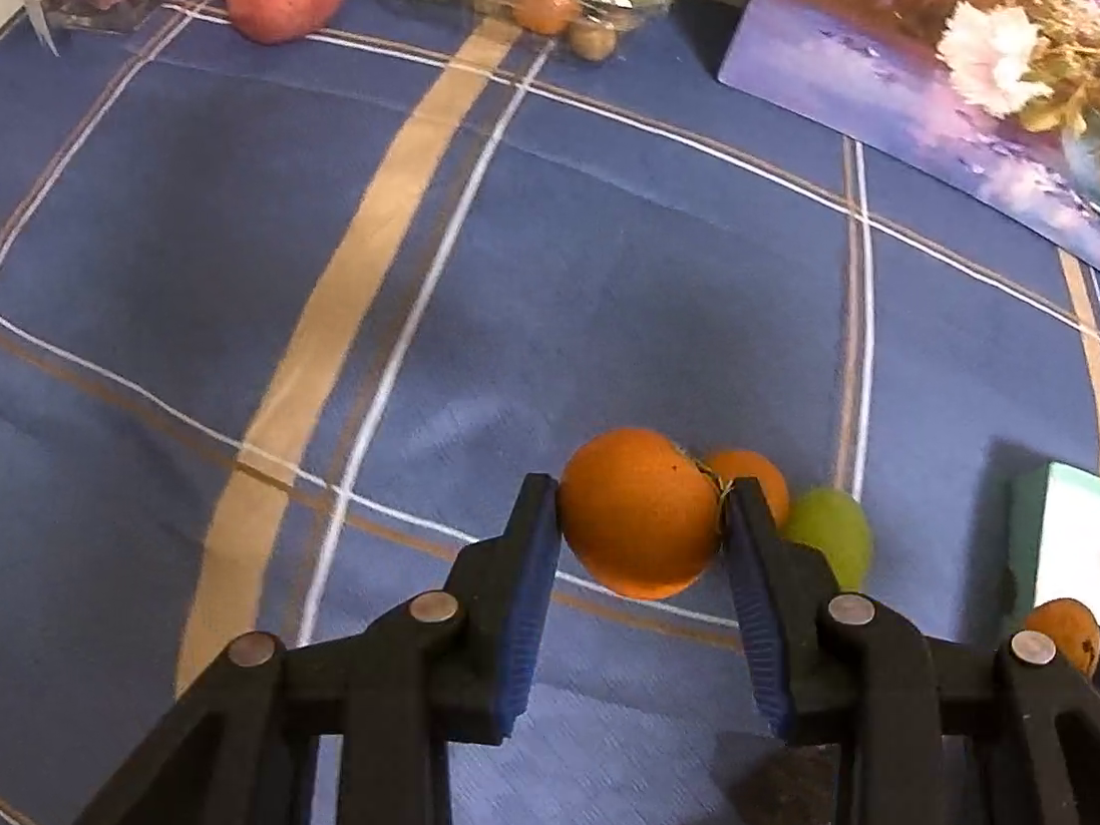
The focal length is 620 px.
Q: What gripper opening do I need for the orange fruit @ (637, 507)? In mm, please. Roughly is fine.
A: Something like 33 millimeters.
Q: Seen from the camera, which is farther off, the orange fruit @ (637, 507) or the green fruit @ (826, 521)?
A: That's the green fruit.
